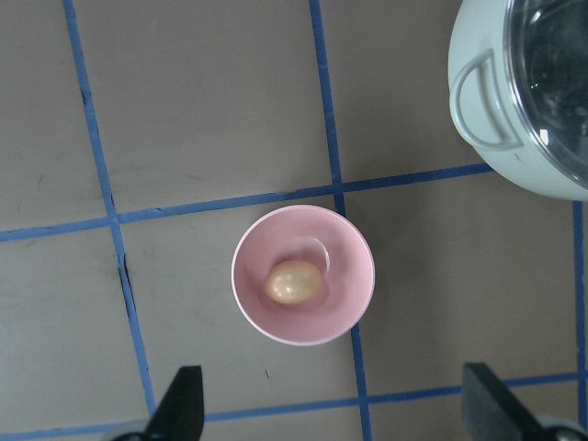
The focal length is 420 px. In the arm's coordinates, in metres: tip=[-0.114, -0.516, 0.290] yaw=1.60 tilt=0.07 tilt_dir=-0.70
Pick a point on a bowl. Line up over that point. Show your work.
Bowl: pixel (309, 233)
Where the gripper would land: (320, 236)
Offset right in the picture ≈ -0.012 m
Offset up in the picture ≈ 0.001 m
Picture right, in the arm's axes = (cos(yaw), sin(yaw)) = (cos(1.60), sin(1.60)) = (-0.029, 1.000)
Picture up, in the arm's axes = (-sin(yaw), cos(yaw)) = (-1.000, -0.029)
Move = offset right × picture right + offset up × picture up = -0.012 × (-0.029, 1.000) + 0.001 × (-1.000, -0.029) = (-0.001, -0.012) m
Target = tip + move = (-0.114, -0.516) + (-0.001, -0.012) = (-0.115, -0.528) m
Distance to move = √((-0.001)² + (-0.012)²) = 0.012 m
Already lined up (within 0.02 m)? 0.012 < 0.02, so yes
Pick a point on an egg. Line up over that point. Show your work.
Egg: pixel (295, 280)
Where the gripper would land: (320, 236)
Offset right in the picture ≈ -0.025 m
Offset up in the picture ≈ -0.041 m
Picture right, in the arm's axes = (cos(yaw), sin(yaw)) = (cos(1.60), sin(1.60)) = (-0.029, 1.000)
Picture up, in the arm's axes = (-sin(yaw), cos(yaw)) = (-1.000, -0.029)
Move = offset right × picture right + offset up × picture up = -0.025 × (-0.029, 1.000) + (-0.041) × (-1.000, -0.029) = (0.042, -0.024) m
Target = tip + move = (-0.114, -0.516) + (0.042, -0.024) = (-0.072, -0.540) m
Distance to move = √(0.042² + (-0.024)²) = 0.048 m
Already lined up (within 0.02 m)? 0.048 ≥ 0.02, so no
